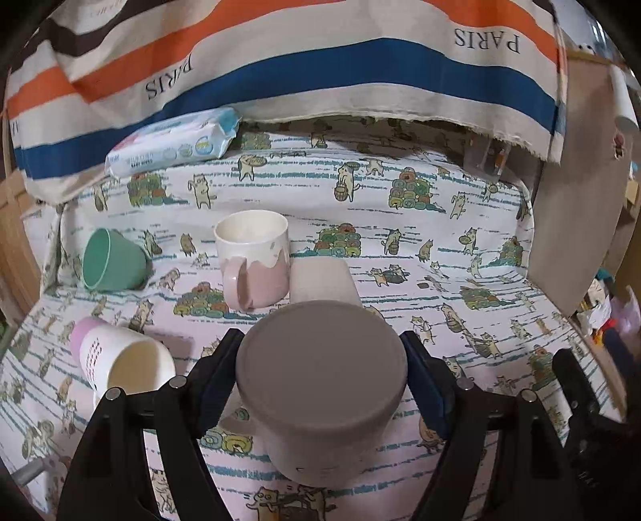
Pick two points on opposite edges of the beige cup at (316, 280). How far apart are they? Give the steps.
Actual size ≈ 6.2 cm
Edge pixels: (290, 279), (354, 282)
Size in the image = √((354 − 290)² + (282 − 279)²) = 64 px
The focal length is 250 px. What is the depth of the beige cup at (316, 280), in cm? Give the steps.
Depth = focal length × actual size ÷ size in the image = 250 × 6.2 ÷ 64 = 24.2 cm
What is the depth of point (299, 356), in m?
0.095
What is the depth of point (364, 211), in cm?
34.3
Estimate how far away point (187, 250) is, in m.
0.350
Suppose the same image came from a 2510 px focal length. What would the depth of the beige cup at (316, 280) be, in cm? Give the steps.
Depth = focal length × actual size ÷ size in the image = 2510 × 6.2 ÷ 64 = 243.2 cm
